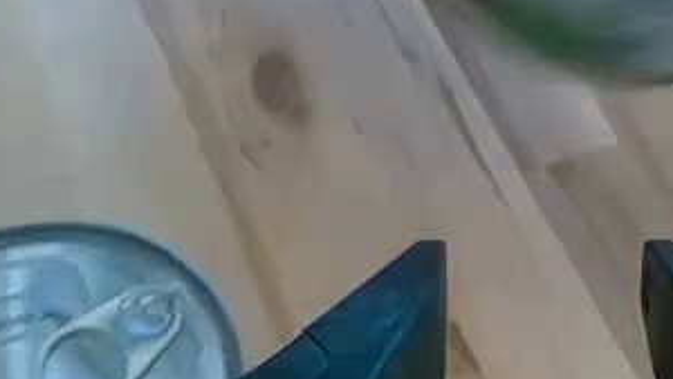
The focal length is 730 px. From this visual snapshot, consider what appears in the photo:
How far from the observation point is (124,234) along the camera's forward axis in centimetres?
19.0

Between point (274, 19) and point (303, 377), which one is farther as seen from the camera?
point (274, 19)

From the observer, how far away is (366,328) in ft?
0.255

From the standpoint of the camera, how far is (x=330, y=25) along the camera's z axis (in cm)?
26.9

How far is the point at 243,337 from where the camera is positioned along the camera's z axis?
210 millimetres

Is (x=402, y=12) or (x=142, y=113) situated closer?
(x=142, y=113)

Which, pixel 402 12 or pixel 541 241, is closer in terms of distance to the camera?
pixel 541 241

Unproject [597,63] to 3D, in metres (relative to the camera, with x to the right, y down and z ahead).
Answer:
(0.047, -0.022, 0.124)

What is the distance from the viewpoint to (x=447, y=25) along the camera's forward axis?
0.902 ft

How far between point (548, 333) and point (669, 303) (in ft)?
0.439

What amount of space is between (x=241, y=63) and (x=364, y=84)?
0.137 ft

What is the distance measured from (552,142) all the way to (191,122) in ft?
0.399

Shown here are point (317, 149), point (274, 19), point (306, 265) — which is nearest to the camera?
point (306, 265)

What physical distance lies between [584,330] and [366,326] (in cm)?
16.0

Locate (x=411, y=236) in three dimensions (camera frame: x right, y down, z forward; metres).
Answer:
(0.024, 0.015, 0.229)

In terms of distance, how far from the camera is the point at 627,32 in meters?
0.118

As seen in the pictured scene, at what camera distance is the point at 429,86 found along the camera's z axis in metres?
0.260

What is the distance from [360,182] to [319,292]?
0.128ft

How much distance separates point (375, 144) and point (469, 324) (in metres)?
0.067

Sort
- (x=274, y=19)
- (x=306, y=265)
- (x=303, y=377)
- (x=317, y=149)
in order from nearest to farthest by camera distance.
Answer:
(x=303, y=377), (x=306, y=265), (x=317, y=149), (x=274, y=19)

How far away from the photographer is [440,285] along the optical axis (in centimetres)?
9.1

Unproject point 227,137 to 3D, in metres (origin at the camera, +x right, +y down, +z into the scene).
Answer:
(-0.033, -0.017, 0.242)

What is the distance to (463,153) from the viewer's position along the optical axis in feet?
0.809
